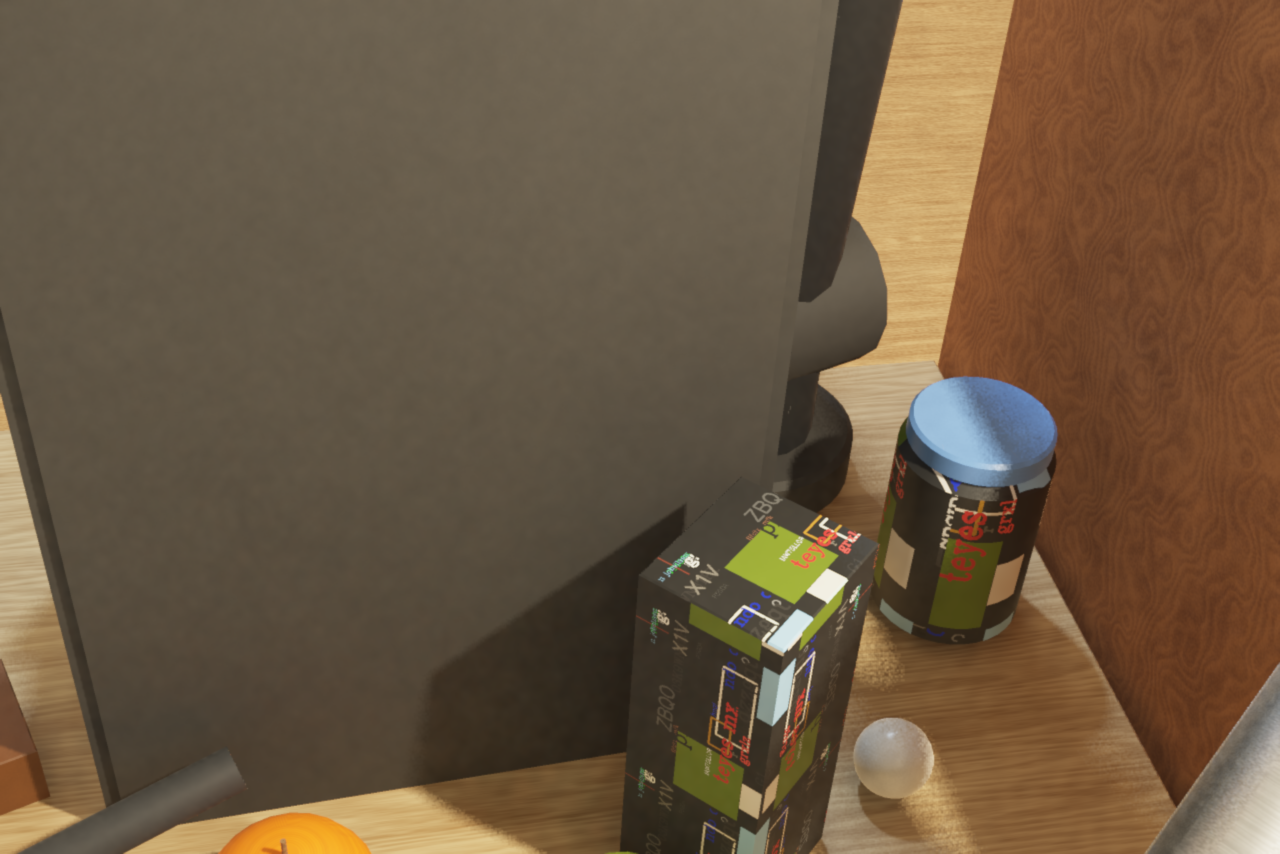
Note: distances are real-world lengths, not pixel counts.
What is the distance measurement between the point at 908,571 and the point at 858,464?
0.502 ft

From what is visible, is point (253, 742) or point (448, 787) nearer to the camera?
point (253, 742)

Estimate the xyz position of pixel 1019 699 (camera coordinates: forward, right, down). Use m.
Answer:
(0.871, 0.205, 0.147)

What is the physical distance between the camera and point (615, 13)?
567 mm

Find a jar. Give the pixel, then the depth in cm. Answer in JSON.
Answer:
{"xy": [963, 509], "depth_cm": 83.1}

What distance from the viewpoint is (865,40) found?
0.780 m

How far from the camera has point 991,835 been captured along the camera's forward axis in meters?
0.801

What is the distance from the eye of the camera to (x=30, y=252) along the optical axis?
1.873 feet

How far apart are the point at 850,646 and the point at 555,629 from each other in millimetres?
145

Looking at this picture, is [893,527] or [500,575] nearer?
[500,575]

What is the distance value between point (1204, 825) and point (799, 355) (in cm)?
51.7

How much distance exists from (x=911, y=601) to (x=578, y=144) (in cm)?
39.0

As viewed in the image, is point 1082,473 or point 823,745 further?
point 1082,473

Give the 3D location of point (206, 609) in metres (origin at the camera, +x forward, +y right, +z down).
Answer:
(0.698, -0.188, 0.079)

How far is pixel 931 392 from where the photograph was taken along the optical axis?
86.1 cm

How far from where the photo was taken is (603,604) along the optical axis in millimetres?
756

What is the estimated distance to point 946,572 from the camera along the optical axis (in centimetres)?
86.0

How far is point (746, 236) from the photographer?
2.107ft
